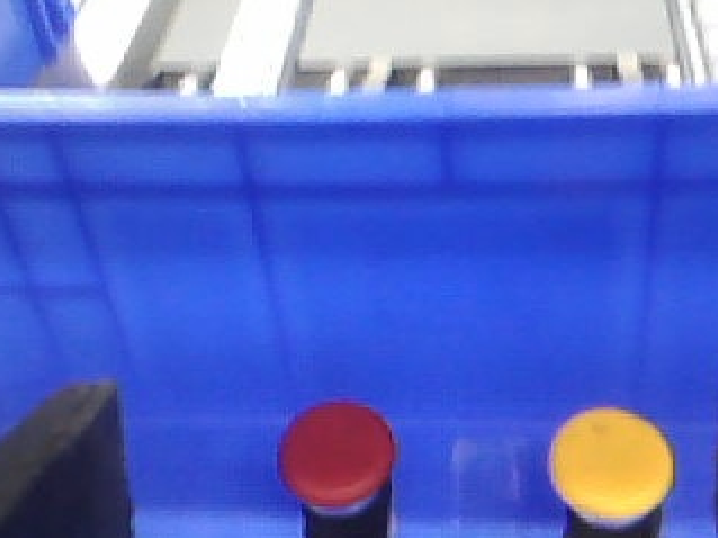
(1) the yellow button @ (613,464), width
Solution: 37 mm
